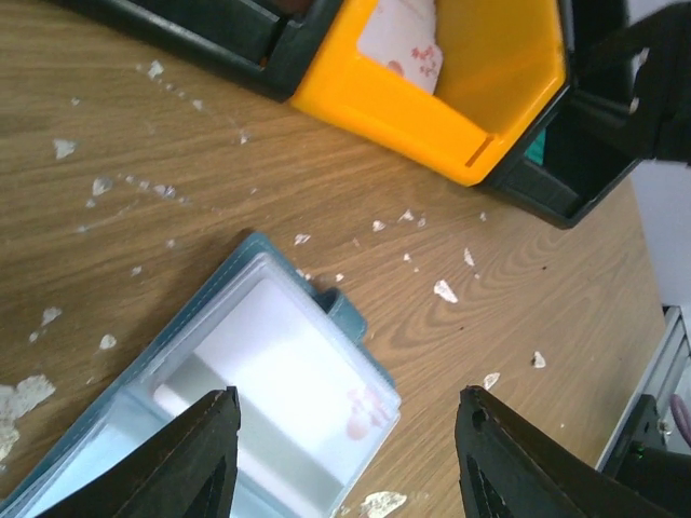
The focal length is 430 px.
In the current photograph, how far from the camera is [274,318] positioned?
154 millimetres

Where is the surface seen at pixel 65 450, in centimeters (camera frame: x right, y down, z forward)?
(-7.8, 5.3, 11.8)

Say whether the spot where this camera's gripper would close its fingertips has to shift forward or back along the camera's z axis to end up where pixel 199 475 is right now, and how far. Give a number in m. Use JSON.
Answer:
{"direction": "back", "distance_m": 0.020}

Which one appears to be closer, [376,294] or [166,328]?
[166,328]

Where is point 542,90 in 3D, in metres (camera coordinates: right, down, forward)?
(0.096, -0.084, 0.203)

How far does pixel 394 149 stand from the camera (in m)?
0.19

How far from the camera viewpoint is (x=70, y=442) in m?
0.12

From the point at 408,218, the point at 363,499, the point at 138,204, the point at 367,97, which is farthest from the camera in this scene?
the point at 408,218

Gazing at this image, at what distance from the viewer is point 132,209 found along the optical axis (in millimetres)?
144

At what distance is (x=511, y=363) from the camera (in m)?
0.29

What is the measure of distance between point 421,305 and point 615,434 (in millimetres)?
301

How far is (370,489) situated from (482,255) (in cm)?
16.0

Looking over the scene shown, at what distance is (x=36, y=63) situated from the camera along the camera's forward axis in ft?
0.43

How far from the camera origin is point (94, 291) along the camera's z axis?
5.28 inches

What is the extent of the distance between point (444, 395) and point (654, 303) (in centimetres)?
43.9

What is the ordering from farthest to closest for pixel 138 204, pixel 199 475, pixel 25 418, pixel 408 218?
pixel 408 218
pixel 138 204
pixel 25 418
pixel 199 475

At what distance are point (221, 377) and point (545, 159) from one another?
0.28m

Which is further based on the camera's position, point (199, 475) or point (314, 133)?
point (314, 133)

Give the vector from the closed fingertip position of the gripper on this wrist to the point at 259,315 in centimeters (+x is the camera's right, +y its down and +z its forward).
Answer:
(-3.1, -1.6, 5.5)

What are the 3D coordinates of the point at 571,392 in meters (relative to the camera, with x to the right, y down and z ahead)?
(0.187, 0.106, 0.345)

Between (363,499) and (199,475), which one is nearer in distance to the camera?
(199,475)

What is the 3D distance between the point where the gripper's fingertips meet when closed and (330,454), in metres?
0.08

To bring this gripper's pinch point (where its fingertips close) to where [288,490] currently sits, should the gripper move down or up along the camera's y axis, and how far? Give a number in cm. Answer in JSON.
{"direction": "down", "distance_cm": 5.0}

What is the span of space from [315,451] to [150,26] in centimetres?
16.0

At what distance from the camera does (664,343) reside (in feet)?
1.73

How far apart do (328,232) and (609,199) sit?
400 mm

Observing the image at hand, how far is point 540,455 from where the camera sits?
62 mm
